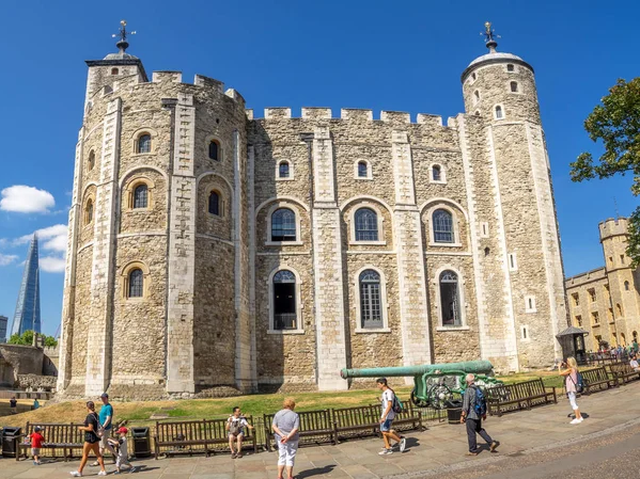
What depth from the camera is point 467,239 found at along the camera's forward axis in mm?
29274

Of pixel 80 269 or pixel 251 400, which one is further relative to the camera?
pixel 80 269

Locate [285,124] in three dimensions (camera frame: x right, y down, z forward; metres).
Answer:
(-1.86, -6.29, 28.84)

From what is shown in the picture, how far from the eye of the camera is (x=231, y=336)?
23543mm

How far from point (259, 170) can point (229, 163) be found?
254 centimetres

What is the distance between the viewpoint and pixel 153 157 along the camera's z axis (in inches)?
933

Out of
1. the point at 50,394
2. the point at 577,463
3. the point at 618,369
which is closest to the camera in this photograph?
the point at 577,463

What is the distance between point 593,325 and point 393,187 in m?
29.6

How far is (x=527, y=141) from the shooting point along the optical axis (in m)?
30.0

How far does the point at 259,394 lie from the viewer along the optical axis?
79.6 feet

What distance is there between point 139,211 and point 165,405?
8.58 m

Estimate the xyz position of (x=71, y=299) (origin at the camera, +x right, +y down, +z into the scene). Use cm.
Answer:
(-1163, 280, 2472)

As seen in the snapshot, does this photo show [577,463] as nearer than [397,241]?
Yes

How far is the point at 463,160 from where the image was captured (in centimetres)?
3035

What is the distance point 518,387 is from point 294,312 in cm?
1315

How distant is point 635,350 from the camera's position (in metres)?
30.4

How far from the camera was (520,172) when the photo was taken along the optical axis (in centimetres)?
2961

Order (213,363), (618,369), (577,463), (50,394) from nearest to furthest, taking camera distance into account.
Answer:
1. (577,463)
2. (618,369)
3. (213,363)
4. (50,394)

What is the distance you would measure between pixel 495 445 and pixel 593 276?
43.0 meters

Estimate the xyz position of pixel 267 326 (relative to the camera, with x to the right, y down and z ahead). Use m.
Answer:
(-2.56, 4.28, 25.86)

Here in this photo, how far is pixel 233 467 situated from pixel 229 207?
16.3m

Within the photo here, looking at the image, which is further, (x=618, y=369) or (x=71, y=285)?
(x=71, y=285)

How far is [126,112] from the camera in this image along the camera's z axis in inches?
967
